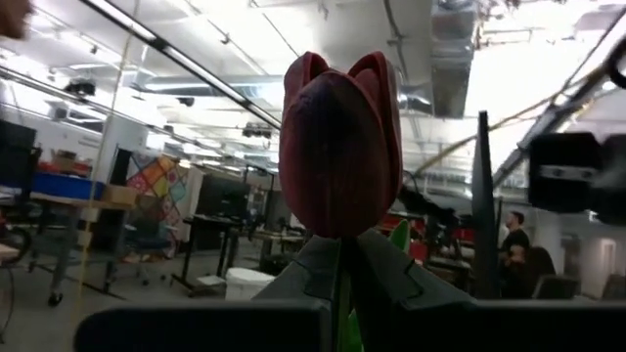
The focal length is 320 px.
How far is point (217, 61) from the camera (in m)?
4.185
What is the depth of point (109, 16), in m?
2.155
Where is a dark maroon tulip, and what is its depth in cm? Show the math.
Pixel: (339, 161)
Edge pixels: (340, 72), (340, 236)
Size in pixels = 236 - 72 = 164 px
Actual size ≈ 4.0 cm
Depth = focal length × actual size / size in pixels = 320 × 4.0 / 164 = 7.8 cm
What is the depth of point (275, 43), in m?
3.699
